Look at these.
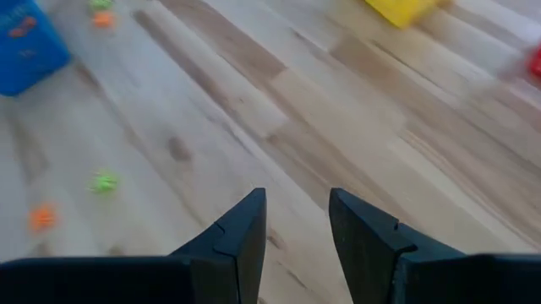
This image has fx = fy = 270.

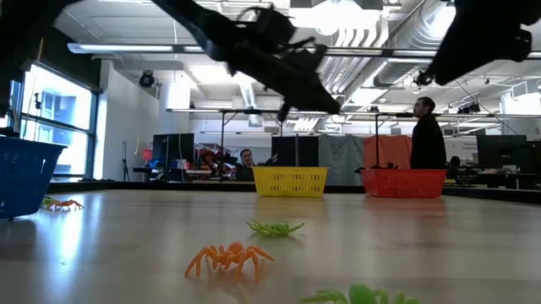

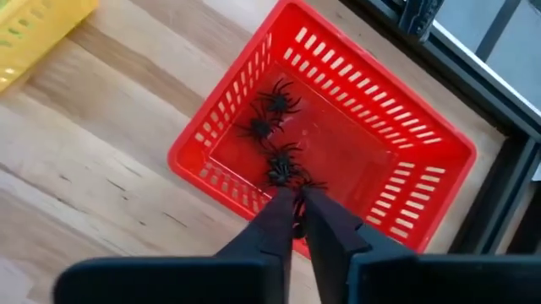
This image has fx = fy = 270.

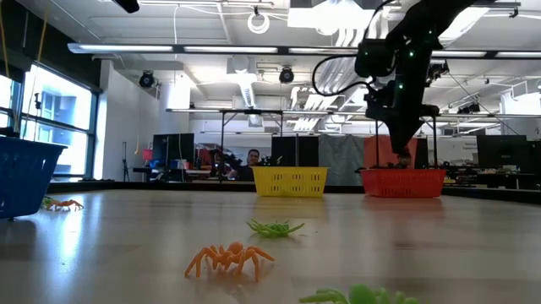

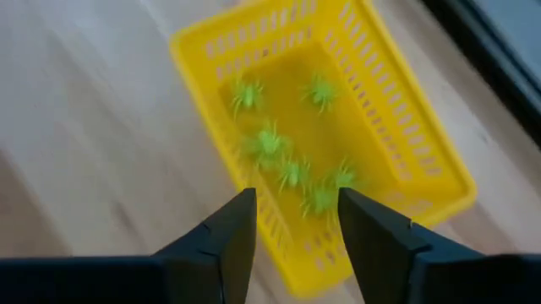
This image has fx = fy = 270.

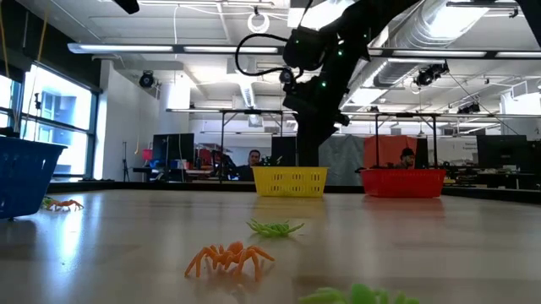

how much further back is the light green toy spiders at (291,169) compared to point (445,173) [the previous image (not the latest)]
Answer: about 4.0 cm
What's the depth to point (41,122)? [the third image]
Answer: about 17.1 cm
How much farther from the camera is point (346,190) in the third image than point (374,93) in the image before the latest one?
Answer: 3.2 cm
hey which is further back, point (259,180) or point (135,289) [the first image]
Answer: point (259,180)
